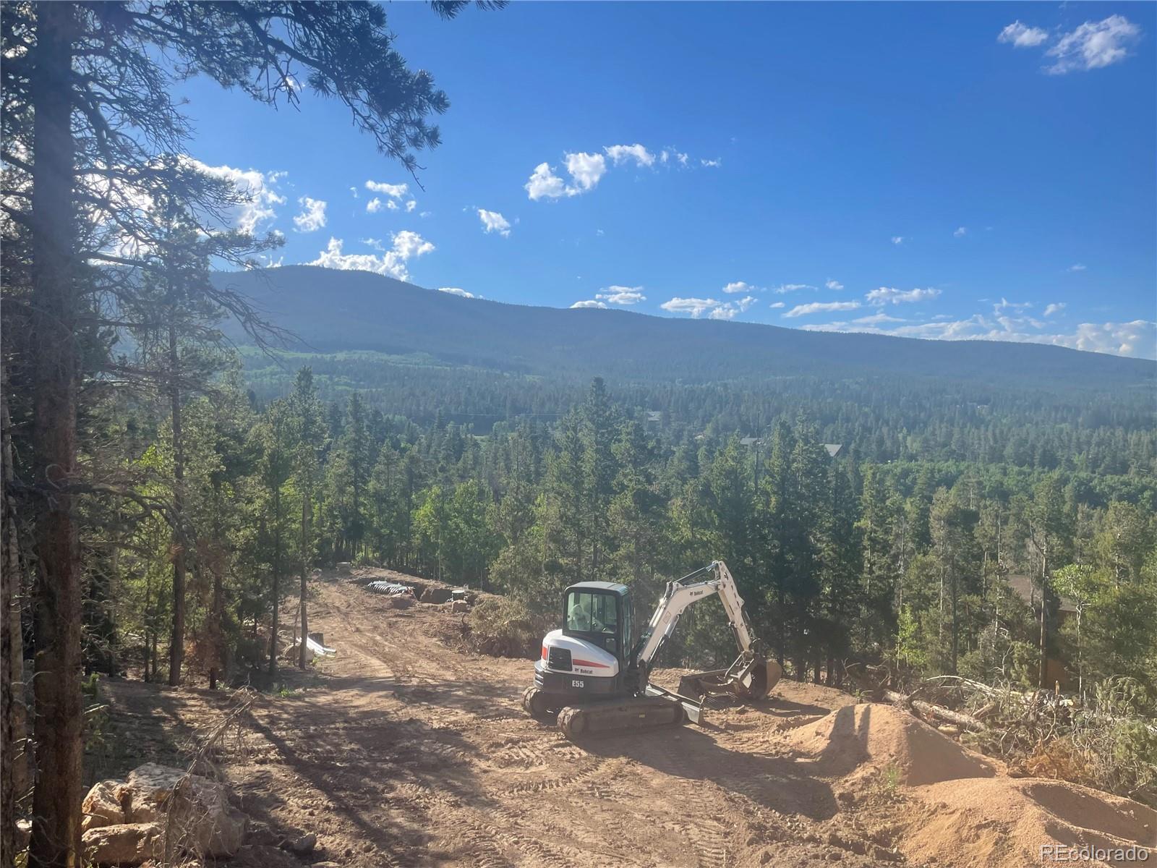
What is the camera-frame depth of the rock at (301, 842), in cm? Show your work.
Edge pixels: (281, 846), (317, 838)
Real span across the line of sight ≈ 40.1 cm
Span in pixels = sqrt((317 - 281)^2 + (846 - 838)^2) = 37 px
Focal length ≈ 710 px
Distance from the camera = focal length * real span / span in pixels = 710 * 40.1 / 37 = 769.5 cm
